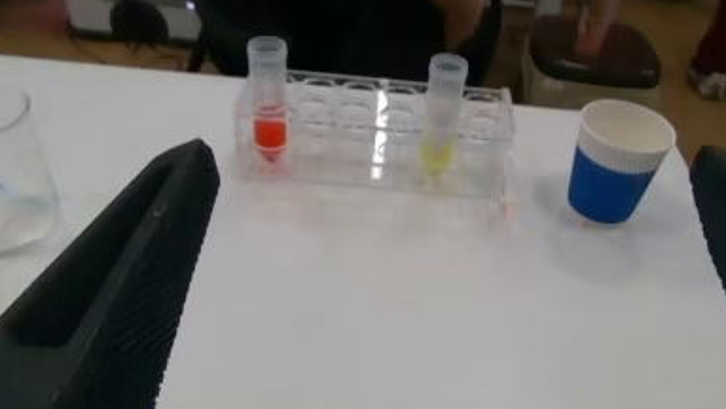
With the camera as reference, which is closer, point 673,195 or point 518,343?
point 518,343

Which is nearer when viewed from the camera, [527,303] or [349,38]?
[527,303]

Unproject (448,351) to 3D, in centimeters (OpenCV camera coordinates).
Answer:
(6.0, 10.1, 42.4)

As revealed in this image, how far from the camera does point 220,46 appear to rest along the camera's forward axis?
1299 millimetres

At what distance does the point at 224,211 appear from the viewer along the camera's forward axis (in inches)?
20.67

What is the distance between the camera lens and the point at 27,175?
0.458 m

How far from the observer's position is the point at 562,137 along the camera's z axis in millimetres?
628

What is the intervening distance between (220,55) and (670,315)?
1106mm

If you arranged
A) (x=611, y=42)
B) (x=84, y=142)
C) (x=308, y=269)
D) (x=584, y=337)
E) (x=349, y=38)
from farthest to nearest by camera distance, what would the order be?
(x=611, y=42) > (x=349, y=38) > (x=84, y=142) > (x=308, y=269) > (x=584, y=337)

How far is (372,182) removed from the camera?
0.559m

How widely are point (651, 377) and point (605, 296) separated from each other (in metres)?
0.073

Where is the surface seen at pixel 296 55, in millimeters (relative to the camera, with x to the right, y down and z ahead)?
(-119, -273, 1134)

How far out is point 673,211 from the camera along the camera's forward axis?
0.543m

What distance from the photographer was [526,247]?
19.84 inches

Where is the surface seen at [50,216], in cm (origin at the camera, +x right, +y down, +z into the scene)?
(-23.8, 0.9, 48.9)

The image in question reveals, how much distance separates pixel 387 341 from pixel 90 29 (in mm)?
2186

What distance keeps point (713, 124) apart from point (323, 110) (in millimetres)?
1917

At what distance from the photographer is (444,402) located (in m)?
0.395

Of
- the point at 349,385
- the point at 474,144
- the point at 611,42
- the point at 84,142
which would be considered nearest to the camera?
the point at 349,385

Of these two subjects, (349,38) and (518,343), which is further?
(349,38)

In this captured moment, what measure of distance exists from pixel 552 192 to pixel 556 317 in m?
0.149

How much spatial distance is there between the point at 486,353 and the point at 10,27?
243.2 centimetres

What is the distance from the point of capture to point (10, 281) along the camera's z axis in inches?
18.15
